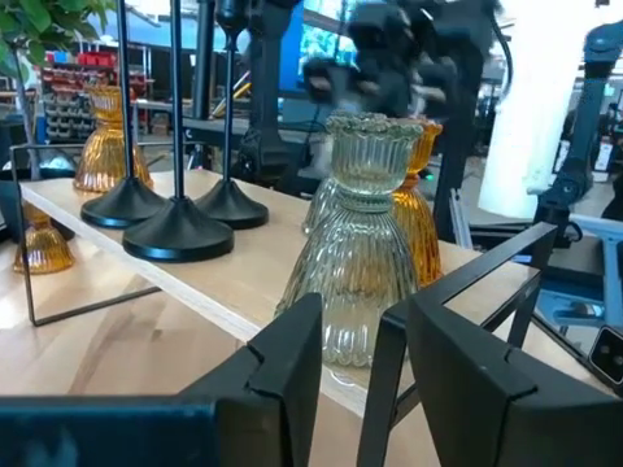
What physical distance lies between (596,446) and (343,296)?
11.5 cm

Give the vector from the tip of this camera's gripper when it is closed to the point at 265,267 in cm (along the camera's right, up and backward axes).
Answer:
(-4.1, 0.0, -13.7)

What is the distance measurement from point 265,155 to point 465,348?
66.2 centimetres

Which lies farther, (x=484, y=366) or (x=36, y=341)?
(x=36, y=341)

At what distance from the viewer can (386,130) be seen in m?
0.151

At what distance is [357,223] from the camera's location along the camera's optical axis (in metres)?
0.159

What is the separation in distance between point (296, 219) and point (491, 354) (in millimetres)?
290

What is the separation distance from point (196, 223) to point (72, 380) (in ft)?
0.921

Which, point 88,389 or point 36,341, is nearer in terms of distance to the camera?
point 88,389

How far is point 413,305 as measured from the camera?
100 millimetres

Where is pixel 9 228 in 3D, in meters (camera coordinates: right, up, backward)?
(-0.570, 0.008, -0.812)

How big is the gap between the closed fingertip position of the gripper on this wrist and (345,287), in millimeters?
46

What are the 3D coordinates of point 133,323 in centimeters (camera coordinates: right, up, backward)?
(-22.2, -11.3, -53.2)

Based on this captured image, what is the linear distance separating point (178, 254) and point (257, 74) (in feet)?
1.605

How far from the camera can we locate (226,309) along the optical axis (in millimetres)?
195

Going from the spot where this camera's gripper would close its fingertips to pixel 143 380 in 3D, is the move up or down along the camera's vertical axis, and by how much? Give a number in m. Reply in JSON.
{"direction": "down", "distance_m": 0.132}

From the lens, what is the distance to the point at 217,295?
0.207 meters

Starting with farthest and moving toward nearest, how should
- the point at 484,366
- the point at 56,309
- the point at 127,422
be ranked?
the point at 56,309
the point at 484,366
the point at 127,422

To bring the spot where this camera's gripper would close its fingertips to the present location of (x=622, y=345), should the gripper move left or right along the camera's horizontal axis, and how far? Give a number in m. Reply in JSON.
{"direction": "right", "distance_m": 0.346}

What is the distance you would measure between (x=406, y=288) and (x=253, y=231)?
177mm

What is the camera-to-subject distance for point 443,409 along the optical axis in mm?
81

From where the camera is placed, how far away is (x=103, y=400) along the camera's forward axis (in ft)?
0.120

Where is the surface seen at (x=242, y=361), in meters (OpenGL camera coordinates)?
(-0.011, -0.021, -0.069)

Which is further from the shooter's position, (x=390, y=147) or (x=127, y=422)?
(x=390, y=147)

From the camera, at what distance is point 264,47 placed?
64.1 cm

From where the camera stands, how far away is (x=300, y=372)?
0.071 m

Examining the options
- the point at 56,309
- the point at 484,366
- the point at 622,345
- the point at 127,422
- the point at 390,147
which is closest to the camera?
the point at 127,422
